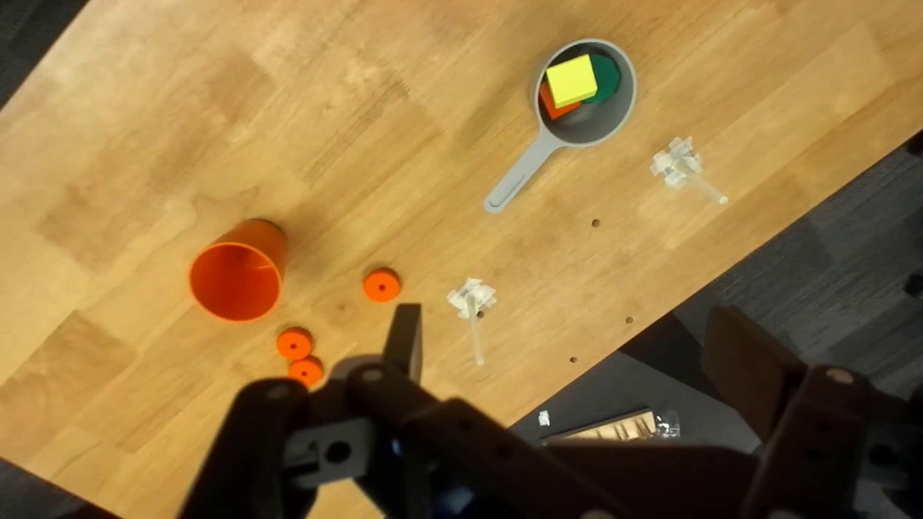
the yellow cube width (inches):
1.4
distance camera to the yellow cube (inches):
16.6
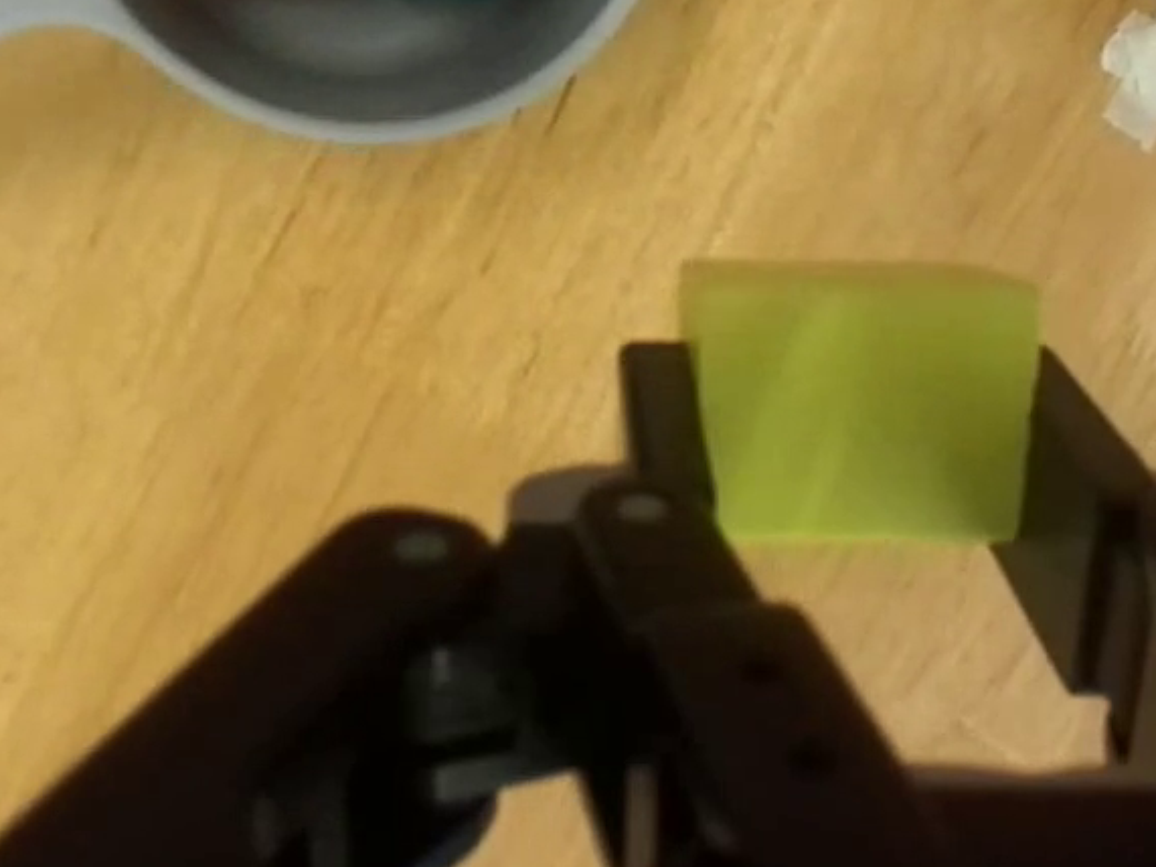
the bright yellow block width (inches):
1.3
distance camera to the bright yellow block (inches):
6.0
